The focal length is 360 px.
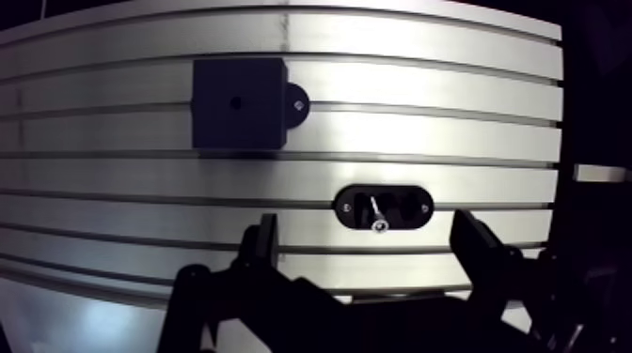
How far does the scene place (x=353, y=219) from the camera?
358 mm

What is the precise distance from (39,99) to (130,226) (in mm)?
200

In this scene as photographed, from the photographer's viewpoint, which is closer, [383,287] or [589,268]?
[383,287]

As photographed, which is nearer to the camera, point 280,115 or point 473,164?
point 280,115

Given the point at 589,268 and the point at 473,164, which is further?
the point at 589,268

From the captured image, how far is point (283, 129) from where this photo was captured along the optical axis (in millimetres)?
291

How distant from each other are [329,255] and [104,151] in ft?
0.910

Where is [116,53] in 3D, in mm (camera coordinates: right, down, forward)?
(-205, -140, 341)

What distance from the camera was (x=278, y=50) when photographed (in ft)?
1.116

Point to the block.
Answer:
(237, 102)

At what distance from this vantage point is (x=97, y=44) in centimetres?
34.0

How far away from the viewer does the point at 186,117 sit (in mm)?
355

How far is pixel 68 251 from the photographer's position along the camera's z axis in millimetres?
386

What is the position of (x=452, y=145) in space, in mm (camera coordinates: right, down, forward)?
(157, -36, 354)

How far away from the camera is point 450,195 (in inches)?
14.32

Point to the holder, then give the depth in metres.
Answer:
[411,207], 0.343 metres

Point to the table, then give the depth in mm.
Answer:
(424, 67), 344 mm

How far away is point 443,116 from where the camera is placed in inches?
13.92

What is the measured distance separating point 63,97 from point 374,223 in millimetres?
375

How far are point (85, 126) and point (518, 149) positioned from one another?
493mm
